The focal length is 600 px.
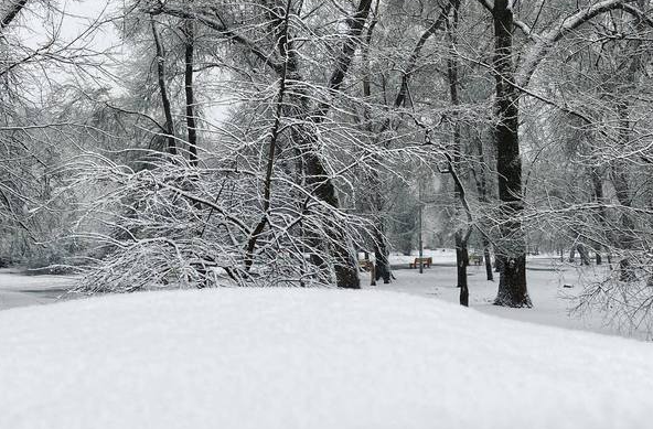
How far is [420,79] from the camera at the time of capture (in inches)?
592

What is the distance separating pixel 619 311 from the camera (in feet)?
23.4

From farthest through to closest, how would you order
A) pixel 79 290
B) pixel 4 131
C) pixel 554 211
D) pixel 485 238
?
1. pixel 485 238
2. pixel 4 131
3. pixel 554 211
4. pixel 79 290

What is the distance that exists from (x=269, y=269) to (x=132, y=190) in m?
1.53

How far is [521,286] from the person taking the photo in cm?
1304

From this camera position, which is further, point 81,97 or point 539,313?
point 539,313

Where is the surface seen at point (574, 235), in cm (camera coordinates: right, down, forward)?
(334, 29, 810)

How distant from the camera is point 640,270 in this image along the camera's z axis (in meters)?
7.08

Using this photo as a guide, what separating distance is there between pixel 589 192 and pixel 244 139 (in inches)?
225

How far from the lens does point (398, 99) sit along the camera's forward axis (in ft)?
46.1

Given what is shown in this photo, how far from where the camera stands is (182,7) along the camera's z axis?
1011cm

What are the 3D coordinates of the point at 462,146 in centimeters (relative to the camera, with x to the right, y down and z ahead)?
(365, -183, 1616)

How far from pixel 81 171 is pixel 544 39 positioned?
7559 millimetres

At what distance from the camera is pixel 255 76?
671cm

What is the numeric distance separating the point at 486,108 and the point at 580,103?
1459 mm

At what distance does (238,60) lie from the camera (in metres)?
10.3

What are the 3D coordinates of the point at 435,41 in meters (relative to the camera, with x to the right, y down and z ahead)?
(1.78, -2.83, 9.97)

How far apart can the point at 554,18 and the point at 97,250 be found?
37.9 feet

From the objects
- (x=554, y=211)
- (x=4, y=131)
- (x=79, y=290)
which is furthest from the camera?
(x=4, y=131)

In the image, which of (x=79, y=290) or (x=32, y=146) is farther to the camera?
(x=32, y=146)

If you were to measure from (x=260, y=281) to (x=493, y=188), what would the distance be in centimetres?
1469

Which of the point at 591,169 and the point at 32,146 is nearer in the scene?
the point at 591,169

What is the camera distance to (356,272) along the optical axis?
7.90 metres
